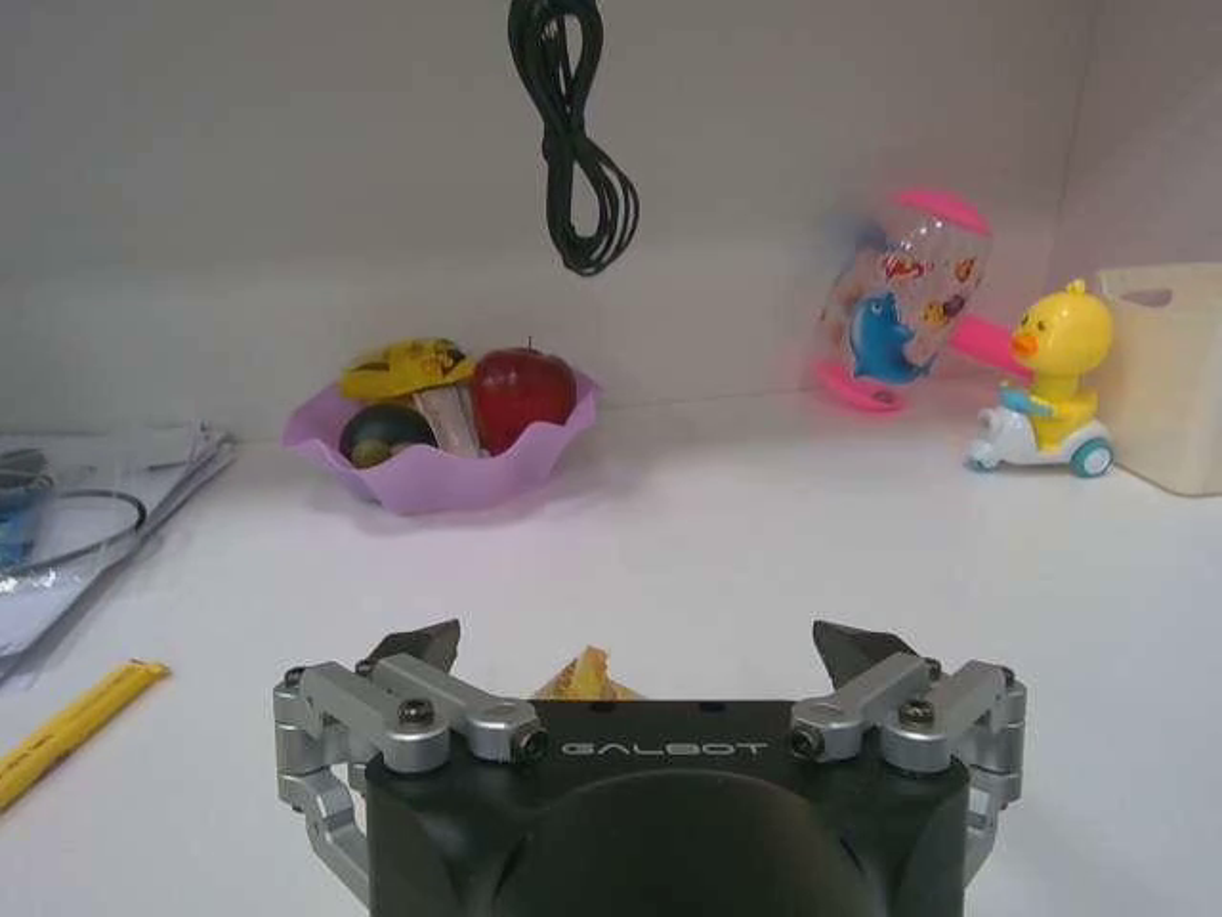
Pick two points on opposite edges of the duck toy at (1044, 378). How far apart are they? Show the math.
Physical span ≈ 10.8 cm
Edge pixels: (1040, 462), (1050, 294)
Span in the image = sqrt((1050 - 1040)^2 + (462 - 294)^2) = 168 px
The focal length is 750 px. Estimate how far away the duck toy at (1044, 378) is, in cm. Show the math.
Depth = focal length * physical span / span in the image = 750 * 10.8 / 168 = 48.2 cm
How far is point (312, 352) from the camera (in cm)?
60.7
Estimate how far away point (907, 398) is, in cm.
61.8
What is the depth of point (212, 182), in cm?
55.0
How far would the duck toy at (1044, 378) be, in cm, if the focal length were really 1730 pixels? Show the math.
Depth = focal length * physical span / span in the image = 1730 * 10.8 / 168 = 111.2 cm
